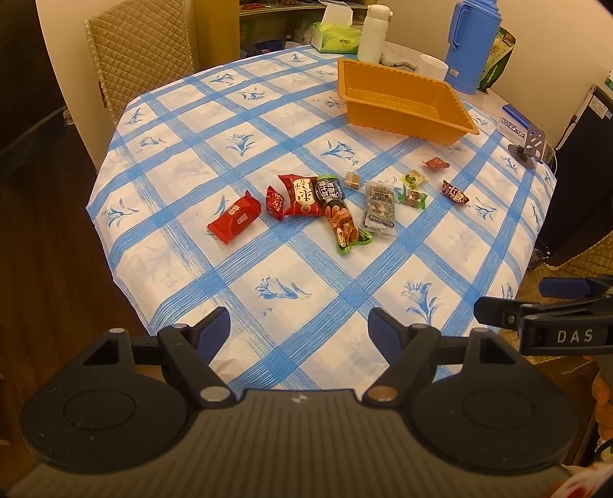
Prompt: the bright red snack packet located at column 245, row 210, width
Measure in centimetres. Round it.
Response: about 3 cm

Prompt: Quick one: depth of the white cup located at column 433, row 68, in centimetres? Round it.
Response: about 57 cm

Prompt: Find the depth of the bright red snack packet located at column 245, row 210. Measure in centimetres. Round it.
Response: about 33 cm

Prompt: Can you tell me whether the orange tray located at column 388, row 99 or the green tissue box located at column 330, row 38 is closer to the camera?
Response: the orange tray

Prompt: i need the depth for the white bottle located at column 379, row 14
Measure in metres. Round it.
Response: about 0.56 m

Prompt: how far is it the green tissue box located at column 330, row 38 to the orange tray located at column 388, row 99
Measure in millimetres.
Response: about 300 mm

